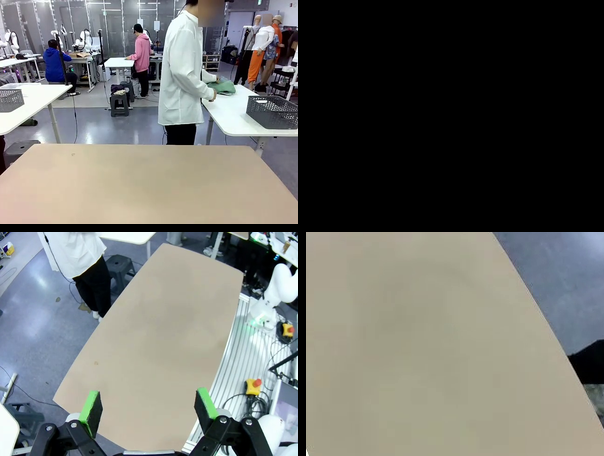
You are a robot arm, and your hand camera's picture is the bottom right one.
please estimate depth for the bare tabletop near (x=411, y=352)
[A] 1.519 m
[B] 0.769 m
[B] 0.769 m

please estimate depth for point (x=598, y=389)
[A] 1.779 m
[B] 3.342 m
[A] 1.779 m

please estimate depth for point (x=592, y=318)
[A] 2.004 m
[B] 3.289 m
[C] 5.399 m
[A] 2.004 m

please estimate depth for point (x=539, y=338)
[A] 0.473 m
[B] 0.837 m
[B] 0.837 m

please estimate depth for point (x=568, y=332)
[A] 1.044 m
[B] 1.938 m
[B] 1.938 m

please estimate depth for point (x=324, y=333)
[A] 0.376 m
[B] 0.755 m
[B] 0.755 m

